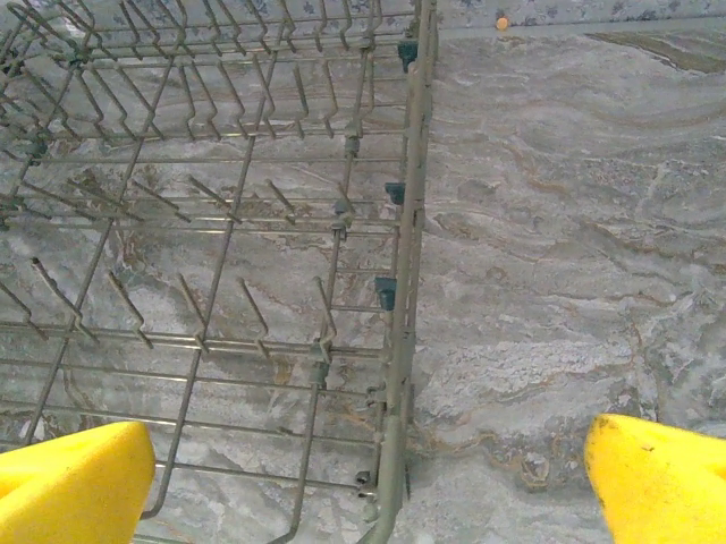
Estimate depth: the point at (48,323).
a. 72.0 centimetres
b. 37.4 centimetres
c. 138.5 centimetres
b.

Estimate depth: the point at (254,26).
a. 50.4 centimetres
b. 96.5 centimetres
a.

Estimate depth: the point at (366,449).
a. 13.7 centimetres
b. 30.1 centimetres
b.

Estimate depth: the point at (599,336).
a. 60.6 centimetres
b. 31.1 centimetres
b.

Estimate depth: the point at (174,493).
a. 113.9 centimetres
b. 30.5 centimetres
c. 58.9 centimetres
b.

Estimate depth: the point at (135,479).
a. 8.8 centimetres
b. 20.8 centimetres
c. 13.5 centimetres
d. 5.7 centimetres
a.

